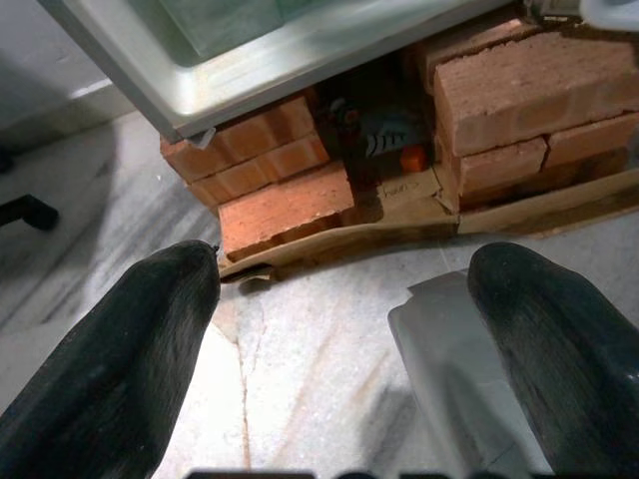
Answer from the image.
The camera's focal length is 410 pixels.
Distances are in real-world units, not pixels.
| distance pixel (x=530, y=257) to pixel (x=135, y=312) | 0.08 m. |
| pixel (x=188, y=68) or pixel (x=303, y=249) farther away | Pixel (x=303, y=249). |
| point-to-point distance pixel (x=270, y=129)–pixel (x=188, y=68) | 0.12 m. |
| pixel (x=270, y=129) distance to camera | 0.52 m. |
| lens-to-pixel (x=156, y=448) distance | 0.07 m. |
| pixel (x=530, y=257) depth value | 0.08 m. |
| camera-to-pixel (x=135, y=312) distance | 0.07 m. |
| pixel (x=303, y=249) / pixel (x=156, y=448) distance | 0.49 m. |
